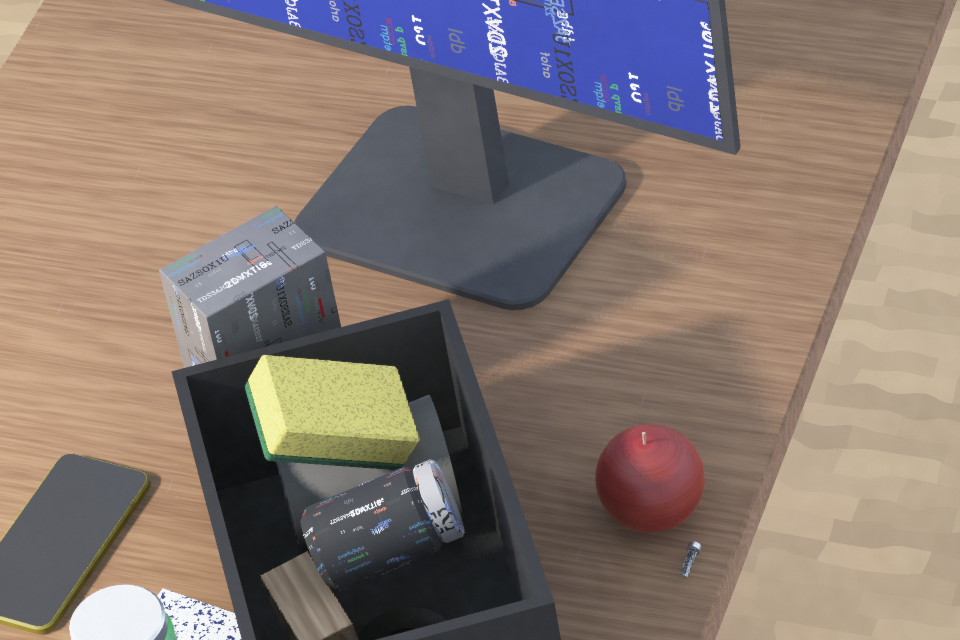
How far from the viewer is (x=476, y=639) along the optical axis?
2.443m

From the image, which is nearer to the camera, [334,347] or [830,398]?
[334,347]

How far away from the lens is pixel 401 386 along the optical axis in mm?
2602

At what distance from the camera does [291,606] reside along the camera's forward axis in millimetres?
2534

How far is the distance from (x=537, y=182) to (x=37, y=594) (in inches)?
20.50

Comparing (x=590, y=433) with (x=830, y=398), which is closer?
(x=590, y=433)

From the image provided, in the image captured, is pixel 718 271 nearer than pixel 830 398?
Yes

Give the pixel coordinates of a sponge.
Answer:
(331,413)

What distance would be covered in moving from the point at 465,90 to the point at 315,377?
1.089 feet

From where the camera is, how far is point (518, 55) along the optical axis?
273.6cm

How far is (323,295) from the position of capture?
105.17 inches

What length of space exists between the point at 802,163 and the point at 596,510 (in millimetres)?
380

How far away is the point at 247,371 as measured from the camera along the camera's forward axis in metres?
2.641

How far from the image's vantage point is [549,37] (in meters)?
2.706

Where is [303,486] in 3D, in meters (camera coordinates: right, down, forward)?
(-0.121, 0.114, 2.601)

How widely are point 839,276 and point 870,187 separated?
0.097 metres

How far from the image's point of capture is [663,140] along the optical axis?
2926mm

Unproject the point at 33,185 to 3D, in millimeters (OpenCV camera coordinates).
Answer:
(-351, -106, 2983)

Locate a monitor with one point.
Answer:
(453, 150)
